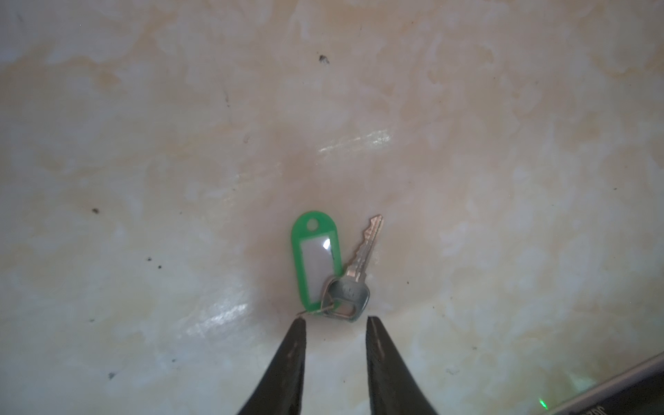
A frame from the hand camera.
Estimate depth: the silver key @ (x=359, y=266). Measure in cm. 11.8
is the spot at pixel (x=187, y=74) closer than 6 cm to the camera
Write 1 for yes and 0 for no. 0
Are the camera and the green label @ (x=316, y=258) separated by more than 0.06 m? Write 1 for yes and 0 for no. 1
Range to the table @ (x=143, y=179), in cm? 9.9
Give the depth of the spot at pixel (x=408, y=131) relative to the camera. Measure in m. 0.115
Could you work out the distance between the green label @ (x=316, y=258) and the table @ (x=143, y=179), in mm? 82
